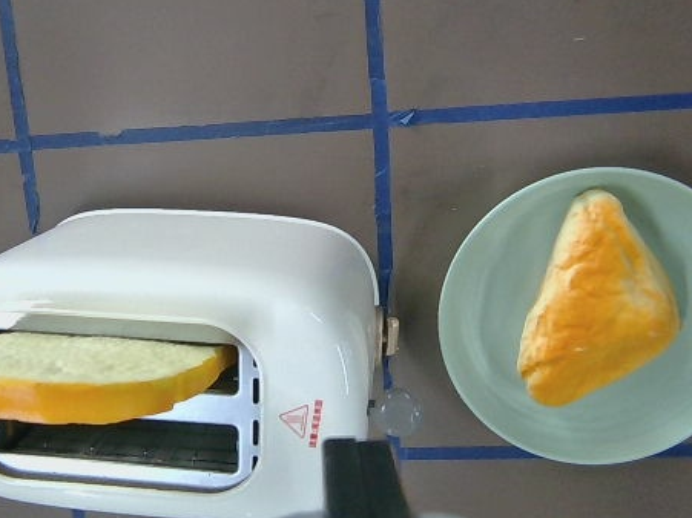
I'm wondering how far the spot at pixel (186, 43) is from the spot at pixel (573, 420). Answer in cm. Reply in plain English.
Answer:
Best guess: 35.4 cm.
Could you estimate how far the spot at pixel (134, 77) is from the camera (cm)? Reply in plain English.
Answer:
I'd say 46.4 cm.
What's the distance from my viewpoint to the spot at pixel (574, 380) (cm)? Reply in plain English.
Answer:
That's 44.5 cm.
